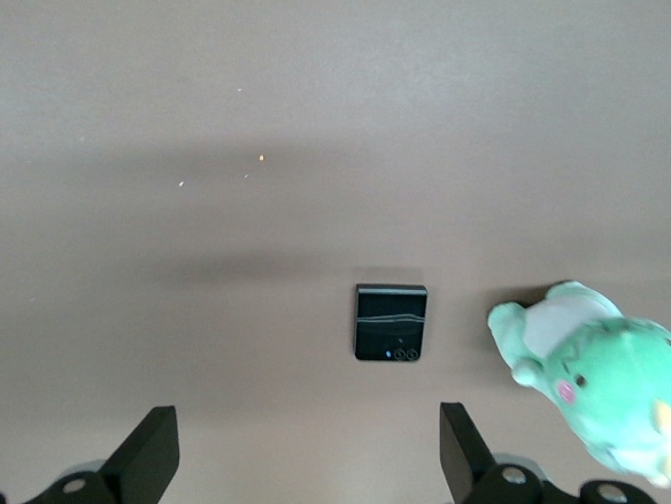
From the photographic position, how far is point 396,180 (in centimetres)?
42.3

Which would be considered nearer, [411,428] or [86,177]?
[86,177]

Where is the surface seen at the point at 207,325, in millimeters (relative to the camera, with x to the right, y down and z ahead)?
(-135, 77, 470)

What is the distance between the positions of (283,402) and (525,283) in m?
0.29

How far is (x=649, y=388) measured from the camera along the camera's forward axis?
290 mm

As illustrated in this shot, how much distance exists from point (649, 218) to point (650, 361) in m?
0.20

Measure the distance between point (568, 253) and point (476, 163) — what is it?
5.32 inches

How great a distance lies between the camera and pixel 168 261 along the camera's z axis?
1.471 feet

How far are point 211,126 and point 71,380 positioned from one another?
12.78 inches

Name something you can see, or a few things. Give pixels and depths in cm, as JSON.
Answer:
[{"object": "green plush toy", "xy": [606, 369], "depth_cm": 30.4}]

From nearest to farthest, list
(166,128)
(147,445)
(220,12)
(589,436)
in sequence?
(147,445) < (589,436) < (220,12) < (166,128)

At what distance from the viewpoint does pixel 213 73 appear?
15.50 inches

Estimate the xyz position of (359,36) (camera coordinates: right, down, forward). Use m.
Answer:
(0.020, -0.187, 0.384)

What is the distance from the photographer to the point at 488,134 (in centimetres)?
40.9

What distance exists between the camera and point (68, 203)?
1.411 ft

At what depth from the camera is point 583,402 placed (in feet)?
1.02

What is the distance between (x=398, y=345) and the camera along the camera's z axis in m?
0.46

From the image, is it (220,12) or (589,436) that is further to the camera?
(220,12)
